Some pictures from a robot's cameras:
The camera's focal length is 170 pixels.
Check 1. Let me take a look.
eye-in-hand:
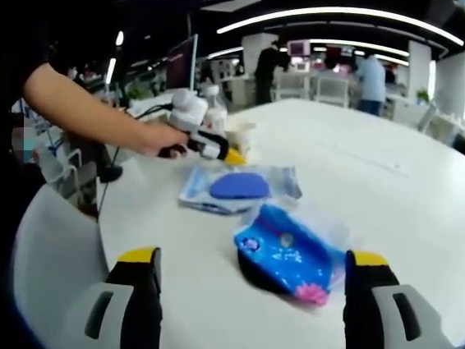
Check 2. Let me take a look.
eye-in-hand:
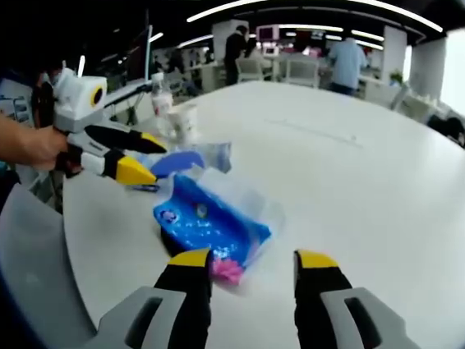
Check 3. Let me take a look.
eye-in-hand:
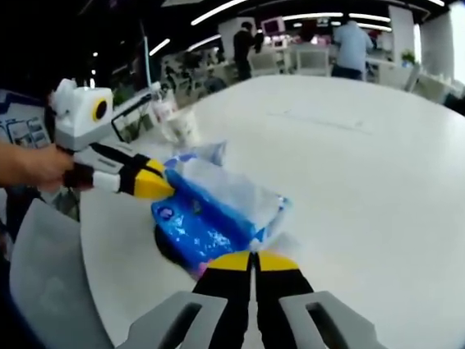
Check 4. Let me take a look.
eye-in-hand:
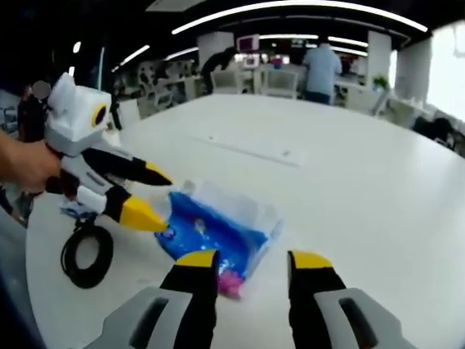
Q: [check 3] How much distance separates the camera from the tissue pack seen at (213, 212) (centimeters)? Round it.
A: 16
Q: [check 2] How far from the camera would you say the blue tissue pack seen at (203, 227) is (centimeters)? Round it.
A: 19
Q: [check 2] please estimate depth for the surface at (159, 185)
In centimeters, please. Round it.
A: 29
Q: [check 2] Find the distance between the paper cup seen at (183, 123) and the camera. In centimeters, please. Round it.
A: 37
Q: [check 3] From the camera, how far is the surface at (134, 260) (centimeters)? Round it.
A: 20
